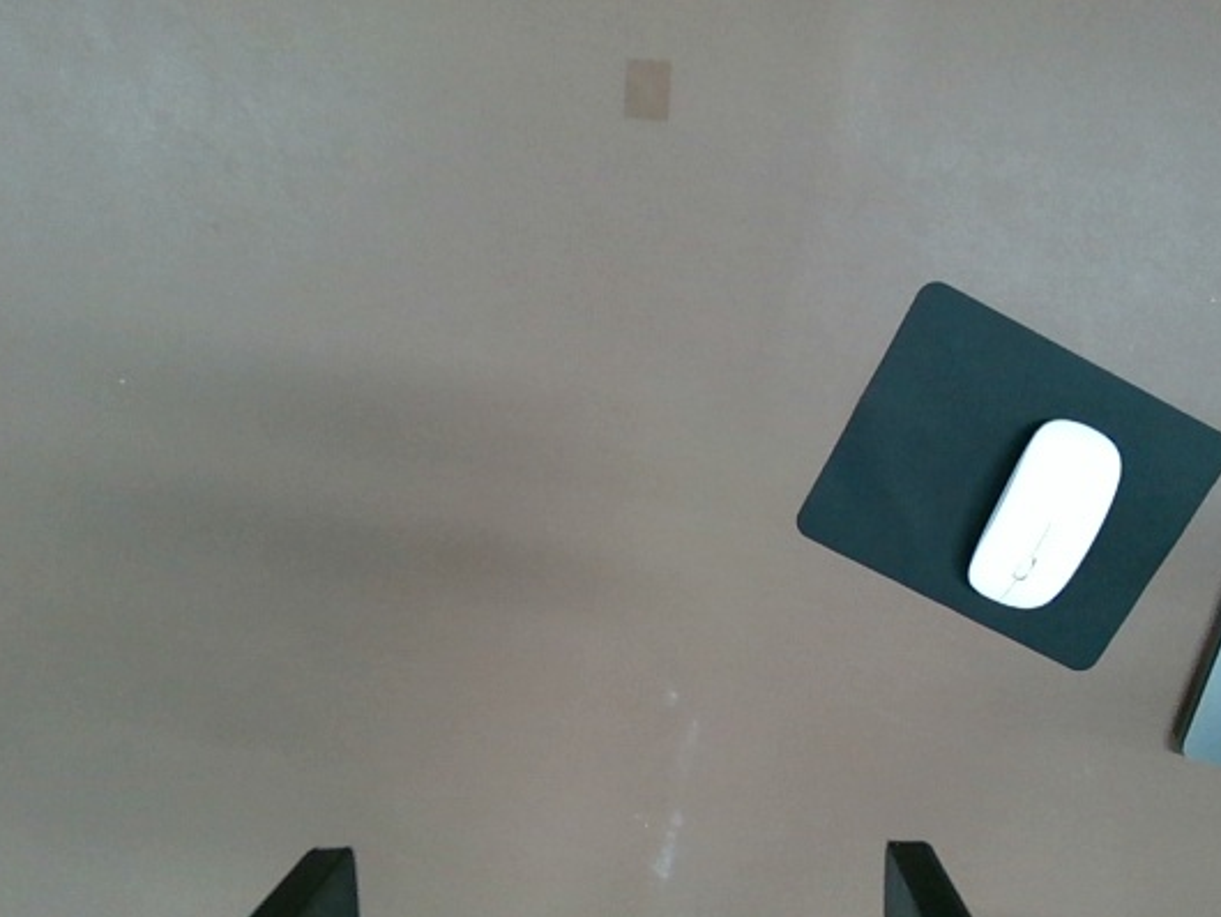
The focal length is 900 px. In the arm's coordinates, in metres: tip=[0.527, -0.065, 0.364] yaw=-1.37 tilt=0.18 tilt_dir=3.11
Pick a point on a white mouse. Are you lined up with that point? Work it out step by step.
White mouse: at (1056, 501)
Spot straight below the gripper: (689, 464)
Offset right in the picture ~ 0.205 m
Offset up in the picture ~ -0.019 m
Picture right, in the arm's axes = (cos(yaw), sin(yaw)) = (cos(-1.37), sin(-1.37)) = (0.199, -0.980)
Picture up, in the arm's axes = (-sin(yaw), cos(yaw)) = (0.980, 0.199)
Move = offset right * picture right + offset up * picture up = 0.205 * (0.199, -0.980) + (-0.019) * (0.980, 0.199) = (0.022, -0.205) m
New position = tip + move = (0.527, -0.065) + (0.022, -0.205) = (0.549, -0.270) m
Distance to move = sqrt(0.022**2 + (-0.205)**2) = 0.206 m
Lined up (within 0.02 m)? 0.206 >= 0.02, so no
